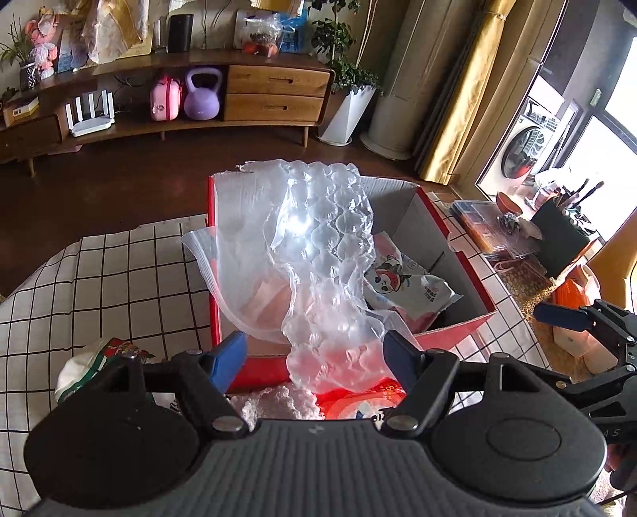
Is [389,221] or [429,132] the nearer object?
[389,221]

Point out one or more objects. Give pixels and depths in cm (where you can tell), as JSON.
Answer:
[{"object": "clear zip bag", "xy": [223, 271]}, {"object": "red cardboard box", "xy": [458, 255], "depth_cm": 32.1}, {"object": "panda-print soft pack", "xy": [410, 284], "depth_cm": 30.6}]

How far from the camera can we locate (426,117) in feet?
4.95

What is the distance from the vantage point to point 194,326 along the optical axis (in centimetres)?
30.1

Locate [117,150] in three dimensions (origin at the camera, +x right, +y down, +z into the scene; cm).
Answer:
(-103.1, -59.7, 122.4)

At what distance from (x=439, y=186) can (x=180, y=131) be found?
154.0cm

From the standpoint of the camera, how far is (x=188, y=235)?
0.21m

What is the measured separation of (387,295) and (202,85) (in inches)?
53.18

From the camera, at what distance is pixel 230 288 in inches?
9.08

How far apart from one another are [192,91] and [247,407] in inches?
54.63

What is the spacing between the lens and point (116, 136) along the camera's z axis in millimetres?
1088

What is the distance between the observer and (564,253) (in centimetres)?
45.5

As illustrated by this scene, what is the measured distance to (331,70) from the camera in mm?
1240

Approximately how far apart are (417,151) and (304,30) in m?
0.97

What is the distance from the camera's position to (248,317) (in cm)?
21.9

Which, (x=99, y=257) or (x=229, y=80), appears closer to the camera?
(x=99, y=257)

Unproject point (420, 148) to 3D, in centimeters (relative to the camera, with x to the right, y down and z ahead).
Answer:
(63.4, -69.6, 161.0)

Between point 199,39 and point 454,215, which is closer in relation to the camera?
point 454,215
